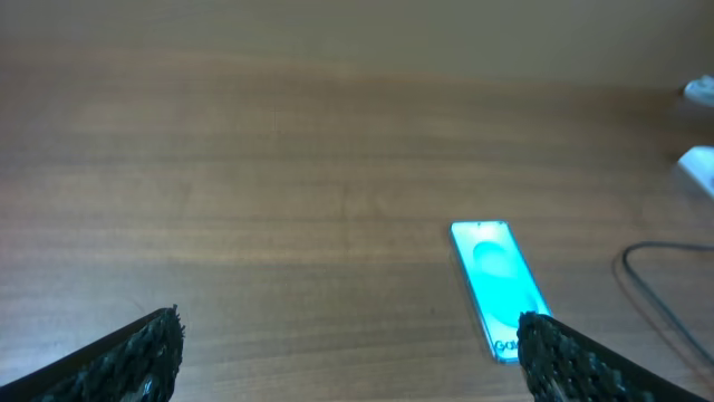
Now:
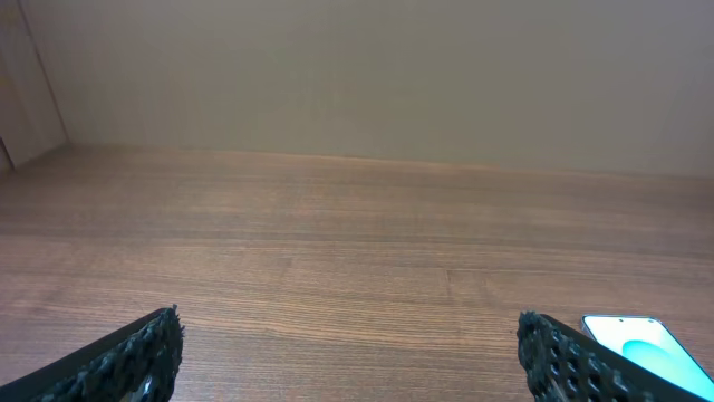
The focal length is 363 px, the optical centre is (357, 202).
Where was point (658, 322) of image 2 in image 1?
[506, 224]
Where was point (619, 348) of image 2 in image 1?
[471, 249]
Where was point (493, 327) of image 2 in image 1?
[377, 239]
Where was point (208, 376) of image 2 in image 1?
[117, 307]
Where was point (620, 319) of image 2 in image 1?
[478, 224]
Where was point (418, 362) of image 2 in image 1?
[311, 275]
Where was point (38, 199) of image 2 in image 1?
out of view
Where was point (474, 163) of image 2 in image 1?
[382, 66]
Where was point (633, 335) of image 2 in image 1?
[484, 237]
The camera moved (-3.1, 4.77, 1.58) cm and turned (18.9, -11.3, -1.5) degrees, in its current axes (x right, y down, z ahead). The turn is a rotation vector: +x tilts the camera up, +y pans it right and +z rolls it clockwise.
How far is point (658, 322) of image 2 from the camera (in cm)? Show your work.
Match in image 1: (506, 224)
Lens distortion: small
Corrected for the turn = (506, 224) rotated by (-18.9, 11.3, 1.5) degrees = (615, 368)
Disparity in y = 368 - 322 = 46 px
Pixels from centre = 368 - 202 = 166 px
Depth = (focal length * move down - pixels from centre * move ahead) / disparity = (363 * 4.77 - 166 * 1.58) / 46 = (1731.51 - 262.28) / 46 = 1469.23 / 46 = 31.9 cm
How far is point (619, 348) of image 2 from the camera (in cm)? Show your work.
Match in image 1: (471, 249)
Lens distortion: small
Corrected for the turn = (471, 249) rotated by (-18.9, 11.3, 1.5) degrees = (572, 398)
Disparity in y = 398 - 348 = 50 px
Pixels from centre = 398 - 202 = 196 px
Depth = (focal length * move down - pixels from centre * move ahead) / disparity = (363 * 4.77 - 196 * 1.58) / 50 = (1731.51 - 309.68) / 50 = 1421.83 / 50 = 28.4 cm
